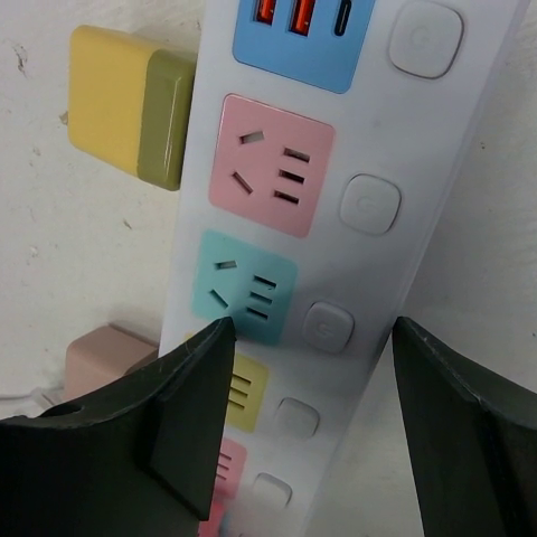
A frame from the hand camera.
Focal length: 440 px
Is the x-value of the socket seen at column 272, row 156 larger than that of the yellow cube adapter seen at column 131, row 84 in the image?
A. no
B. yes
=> B.
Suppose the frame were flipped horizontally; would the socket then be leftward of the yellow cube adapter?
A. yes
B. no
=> A.
